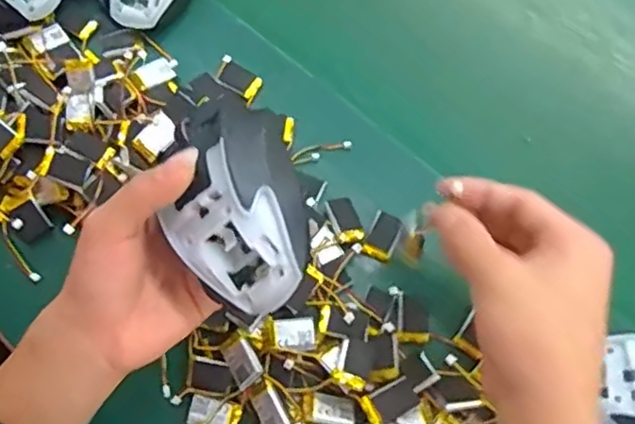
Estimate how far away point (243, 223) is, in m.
0.303
